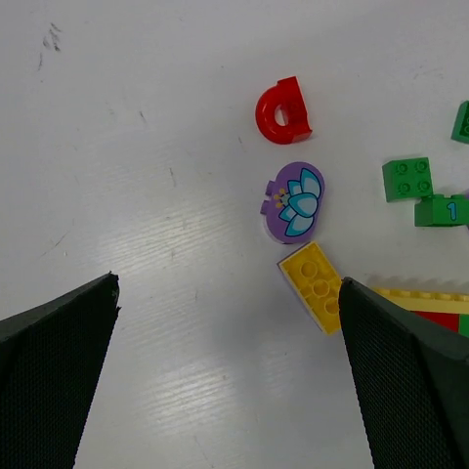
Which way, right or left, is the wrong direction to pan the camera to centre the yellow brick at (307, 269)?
Left
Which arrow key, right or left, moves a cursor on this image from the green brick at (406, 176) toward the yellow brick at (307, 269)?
Left
